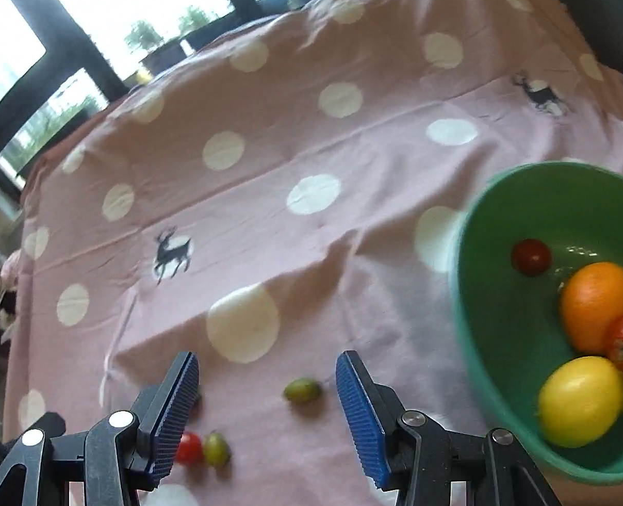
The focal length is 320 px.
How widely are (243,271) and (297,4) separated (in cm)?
118.2

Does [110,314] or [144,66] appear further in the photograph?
[144,66]

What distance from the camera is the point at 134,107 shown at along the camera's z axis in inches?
18.50

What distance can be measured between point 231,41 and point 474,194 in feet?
1.603

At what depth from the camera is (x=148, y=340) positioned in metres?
0.268

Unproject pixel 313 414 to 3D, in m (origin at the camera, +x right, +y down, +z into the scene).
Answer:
(0.004, 0.112, 0.202)

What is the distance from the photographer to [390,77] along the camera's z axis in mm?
428

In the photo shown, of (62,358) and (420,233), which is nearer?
(420,233)

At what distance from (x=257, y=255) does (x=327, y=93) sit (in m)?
0.286

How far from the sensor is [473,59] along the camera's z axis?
381 mm

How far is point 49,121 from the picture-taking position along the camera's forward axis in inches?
33.41

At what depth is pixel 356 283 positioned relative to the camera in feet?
0.760

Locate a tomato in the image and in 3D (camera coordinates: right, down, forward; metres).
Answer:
(189, 448), at (-0.088, 0.147, 0.194)

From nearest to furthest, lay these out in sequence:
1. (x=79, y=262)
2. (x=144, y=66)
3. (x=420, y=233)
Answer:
1. (x=420, y=233)
2. (x=79, y=262)
3. (x=144, y=66)

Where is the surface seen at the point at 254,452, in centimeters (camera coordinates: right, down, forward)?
(-3.8, 14.4, 19.5)

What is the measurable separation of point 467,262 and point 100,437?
0.184m

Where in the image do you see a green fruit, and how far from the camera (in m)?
(301, 391), 0.205 m

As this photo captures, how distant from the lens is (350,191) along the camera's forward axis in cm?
34.1

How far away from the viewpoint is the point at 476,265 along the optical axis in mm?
177

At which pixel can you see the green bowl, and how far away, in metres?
[503, 335], 0.176 metres
